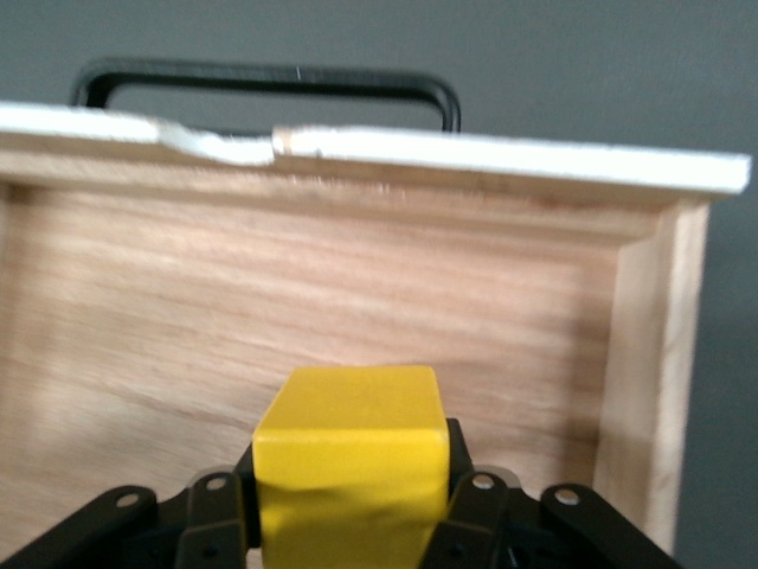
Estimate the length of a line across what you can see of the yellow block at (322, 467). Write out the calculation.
Actual size ≈ 5.1 cm
Opposite edges: (252, 467), (450, 467)
Size in pixels = 450 - 252 = 198 px
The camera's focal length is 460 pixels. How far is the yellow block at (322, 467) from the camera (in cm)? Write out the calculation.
Depth = focal length × actual size / size in pixels = 460 × 5.1 / 198 = 11.8 cm
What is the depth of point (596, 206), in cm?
15.9
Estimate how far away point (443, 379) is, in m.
0.20
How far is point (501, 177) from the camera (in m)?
0.14
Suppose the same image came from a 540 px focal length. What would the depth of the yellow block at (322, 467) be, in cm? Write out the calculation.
Depth = focal length × actual size / size in pixels = 540 × 5.1 / 198 = 13.9 cm
